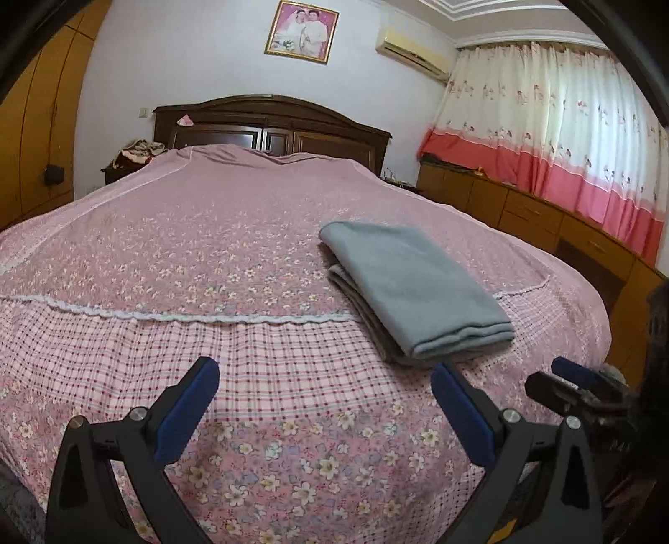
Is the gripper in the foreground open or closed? The gripper is open, with its two fingers spread well apart.
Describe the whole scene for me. This is a bedroom with a large bed under a pink flowered and checked cover, with a folded grey cloth item lying on it. Behind the bed are a dark wooden headboard, a framed picture and an air conditioner on a white wall. Wooden cabinets line the sides, and white and pink curtains hang on the right.
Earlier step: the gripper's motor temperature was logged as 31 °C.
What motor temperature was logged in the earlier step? 31 °C
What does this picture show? It shows a bedroom seen from a gripper's camera, with a folded grey cloth item on a large pink bed.
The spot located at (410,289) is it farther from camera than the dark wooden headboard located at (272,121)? no
